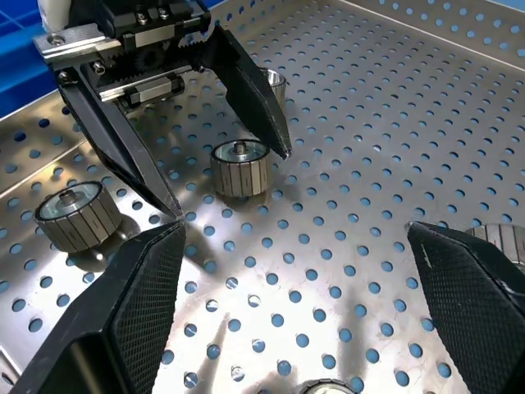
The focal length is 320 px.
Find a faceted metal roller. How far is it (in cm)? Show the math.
Pixel: (79, 217)
Endpoints: (61, 191), (97, 245)
Span in the image = √((97 − 61)² + (245 − 191)²) = 65 px
Physical span ≈ 3.3 cm
Depth = focal length × physical span / span in the image = 320 × 3.3 / 65 = 16.2 cm
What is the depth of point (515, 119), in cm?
24.8
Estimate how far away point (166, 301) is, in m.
0.083
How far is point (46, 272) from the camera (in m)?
0.166
